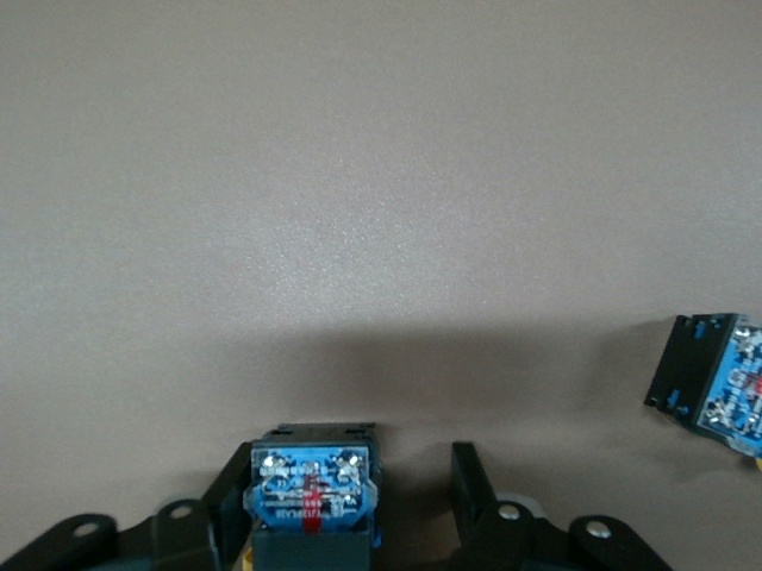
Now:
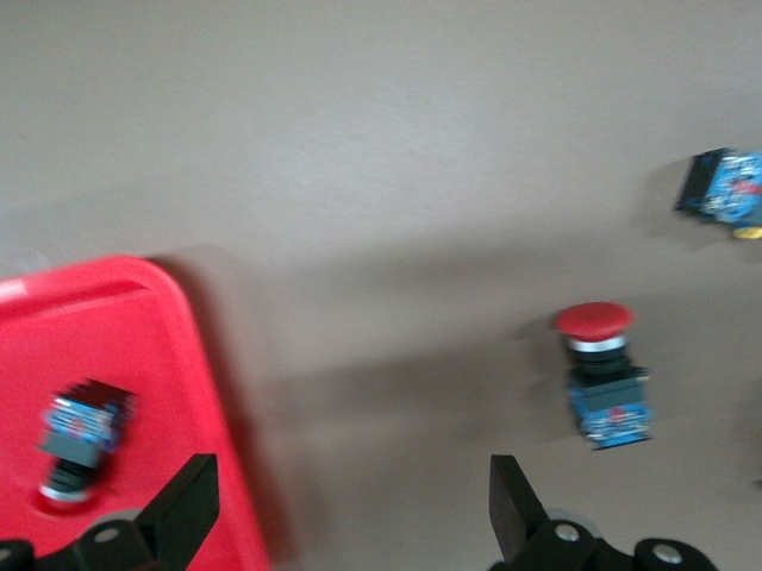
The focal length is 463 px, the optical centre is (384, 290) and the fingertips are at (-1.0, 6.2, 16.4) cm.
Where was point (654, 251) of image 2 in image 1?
[612, 472]
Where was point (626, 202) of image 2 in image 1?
[566, 383]
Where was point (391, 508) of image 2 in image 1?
out of view
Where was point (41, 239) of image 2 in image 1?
out of view
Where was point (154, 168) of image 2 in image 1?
out of view
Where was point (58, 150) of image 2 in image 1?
out of view
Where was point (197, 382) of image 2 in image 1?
out of view
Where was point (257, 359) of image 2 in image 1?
out of view
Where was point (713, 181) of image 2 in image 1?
[720, 372]
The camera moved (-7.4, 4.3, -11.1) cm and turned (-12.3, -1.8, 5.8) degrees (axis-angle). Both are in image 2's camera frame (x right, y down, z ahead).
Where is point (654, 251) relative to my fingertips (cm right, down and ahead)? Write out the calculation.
In image 1: (612, 472)
Lens distortion: small
Corrected for the turn = (612, 472) rotated by (12.3, 1.8, -5.8) degrees = (629, 344)
Parallax in y = 344 - 251 = 93 px
Pixels from centre = 344 - 290 = 54 px
Depth = (focal length × move down - pixels from centre × move ahead) / parallax = (463 × 4.3 - 54 × (-11.1)) / 93 = (1990.9 - (-599.4)) / 93 = 2590.3 / 93 = 27.9 cm
Right of the camera ≈ 16.5 cm
Down from the camera ≈ -2.4 cm
Offset = (right, down, depth) - fingertips = (16.5, -2.4, 27.9) - (-1.0, 6.2, 16.4) = (17.5, -8.6, 11.5) cm
Would closing now pinch that exact spot? no
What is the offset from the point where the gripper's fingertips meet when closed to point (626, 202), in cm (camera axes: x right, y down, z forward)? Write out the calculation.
In image 1: (566, 383)
Lens distortion: small
Corrected for the turn = (566, 383) rotated by (12.3, 1.8, -5.8) degrees = (584, 264)
Parallax in y = 264 - 202 = 62 px
Pixels from centre = 264 - 290 = -26 px
Depth = (focal length × move down - pixels from centre × move ahead) / parallax = (463 × 4.3 - (-26) × (-11.1)) / 62 = (1990.9 - 288.6) / 62 = 1702.3 / 62 = 27.5 cm
Right of the camera ≈ 14.6 cm
Down from the camera ≈ -5.3 cm
Offset = (right, down, depth) - fingertips = (14.6, -5.3, 27.5) - (-1.0, 6.2, 16.4) = (15.6, -11.5, 11.1) cm
Would closing now pinch that exact spot? no
